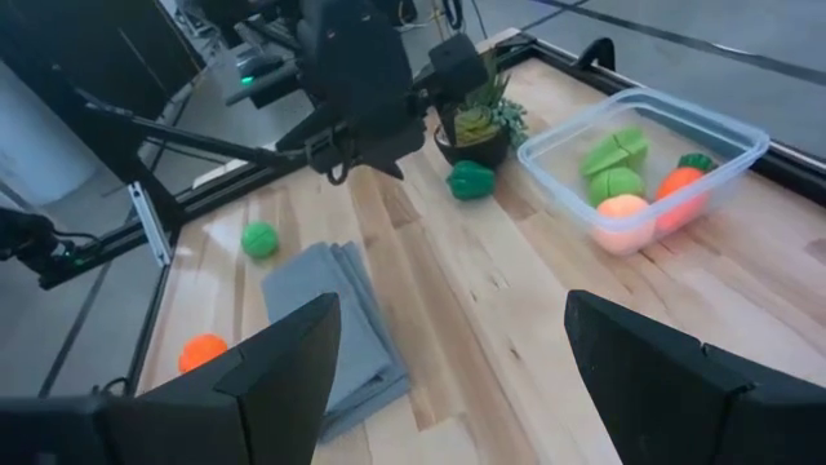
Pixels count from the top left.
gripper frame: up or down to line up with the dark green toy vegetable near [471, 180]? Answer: down
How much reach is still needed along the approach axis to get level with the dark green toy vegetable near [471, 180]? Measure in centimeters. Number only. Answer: 41.0
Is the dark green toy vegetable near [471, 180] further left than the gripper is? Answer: No.
